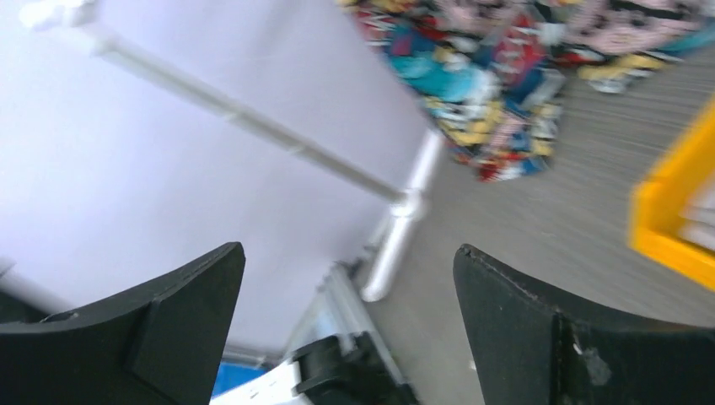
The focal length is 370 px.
**Quick check: how far is the spot at pixel [270, 294] from the spot at pixel [577, 186]?
(A) 6.8 inches
(B) 24.7 inches
(C) 13.0 inches**
B

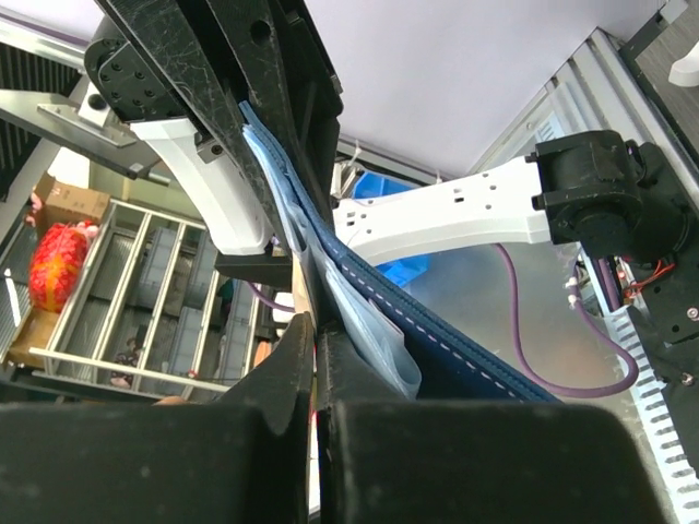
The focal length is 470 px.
**Quick check: how far is the spot at pixel [365, 234] from the spot at pixel [339, 325]?
(A) 12.6 inches
(B) 7.1 inches**
A

